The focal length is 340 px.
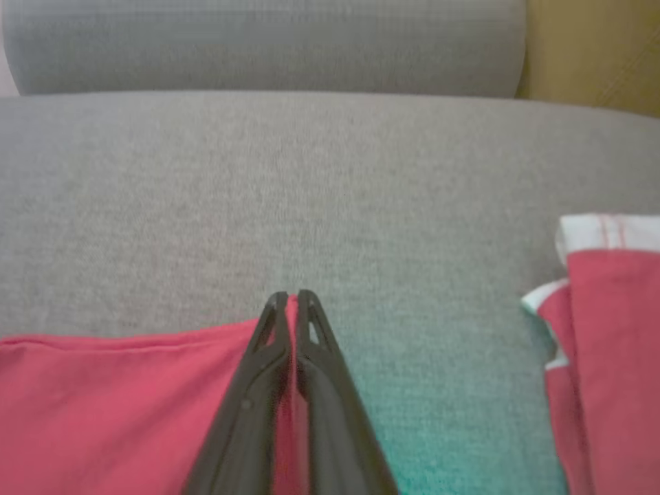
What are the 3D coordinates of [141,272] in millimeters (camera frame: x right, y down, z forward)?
(-71, 9, 121)

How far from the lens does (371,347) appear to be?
0.378 ft

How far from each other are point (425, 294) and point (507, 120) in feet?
0.434

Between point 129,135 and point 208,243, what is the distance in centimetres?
8.8

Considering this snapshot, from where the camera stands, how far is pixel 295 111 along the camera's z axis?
193mm

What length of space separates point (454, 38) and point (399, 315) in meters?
0.301

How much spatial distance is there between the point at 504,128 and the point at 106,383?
0.222 metres

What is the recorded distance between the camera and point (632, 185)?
17.7 centimetres

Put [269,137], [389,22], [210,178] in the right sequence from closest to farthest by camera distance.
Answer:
[210,178] < [269,137] < [389,22]

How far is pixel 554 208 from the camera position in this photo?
0.160 meters

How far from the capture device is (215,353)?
0.108 m

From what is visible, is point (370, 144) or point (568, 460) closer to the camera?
point (568, 460)

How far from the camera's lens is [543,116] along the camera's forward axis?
0.688ft

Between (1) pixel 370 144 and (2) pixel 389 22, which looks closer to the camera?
(1) pixel 370 144

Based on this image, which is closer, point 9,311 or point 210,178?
point 9,311

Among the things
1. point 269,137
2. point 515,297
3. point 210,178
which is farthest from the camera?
point 269,137

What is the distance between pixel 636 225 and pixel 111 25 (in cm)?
40.3

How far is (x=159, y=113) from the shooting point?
183 millimetres

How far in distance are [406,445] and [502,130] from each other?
169 mm

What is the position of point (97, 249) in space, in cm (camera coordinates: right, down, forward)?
(-9.2, 0.0, 12.5)

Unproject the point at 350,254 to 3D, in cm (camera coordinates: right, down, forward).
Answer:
(0.8, 0.3, 13.5)

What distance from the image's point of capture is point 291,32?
0.310 meters

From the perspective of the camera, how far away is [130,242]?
5.04 inches
